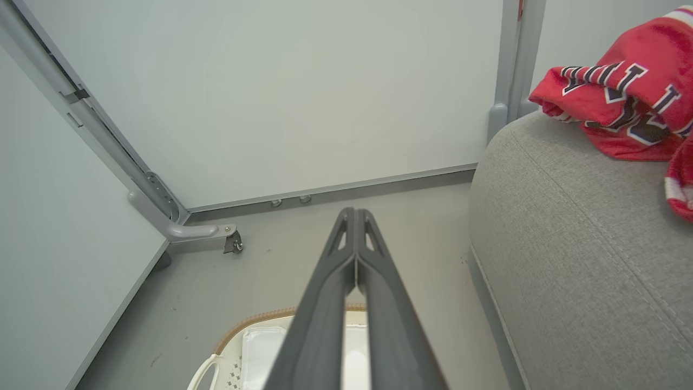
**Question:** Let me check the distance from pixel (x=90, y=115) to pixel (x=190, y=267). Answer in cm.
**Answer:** 43.1

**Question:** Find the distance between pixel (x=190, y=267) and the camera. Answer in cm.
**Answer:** 71.5

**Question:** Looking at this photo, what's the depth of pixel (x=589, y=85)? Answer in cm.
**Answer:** 23.6

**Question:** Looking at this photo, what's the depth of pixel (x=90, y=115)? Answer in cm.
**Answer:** 56.6

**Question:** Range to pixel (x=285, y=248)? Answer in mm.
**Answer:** 690

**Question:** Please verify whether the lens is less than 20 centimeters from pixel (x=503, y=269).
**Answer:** no

